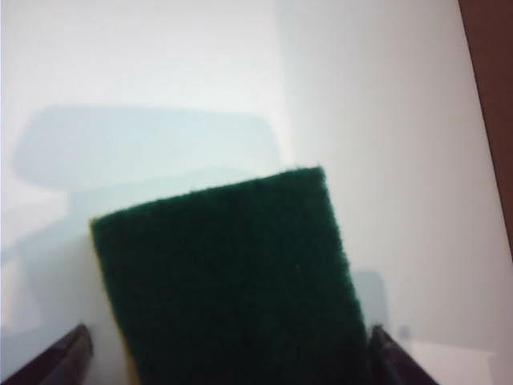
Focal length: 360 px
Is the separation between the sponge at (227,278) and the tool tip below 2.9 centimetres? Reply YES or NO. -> YES
